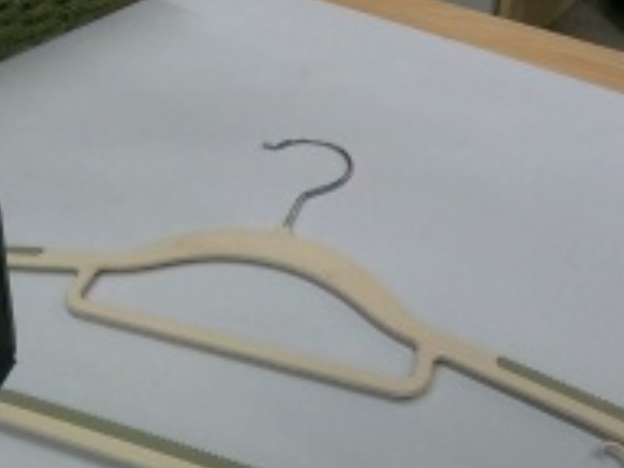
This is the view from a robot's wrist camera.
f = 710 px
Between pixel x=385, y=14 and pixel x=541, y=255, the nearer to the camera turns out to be pixel x=541, y=255.
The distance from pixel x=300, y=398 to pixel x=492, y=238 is 12 centimetres.
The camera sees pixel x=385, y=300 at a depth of 30 centimetres.
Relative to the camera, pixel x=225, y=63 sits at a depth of 45 centimetres.
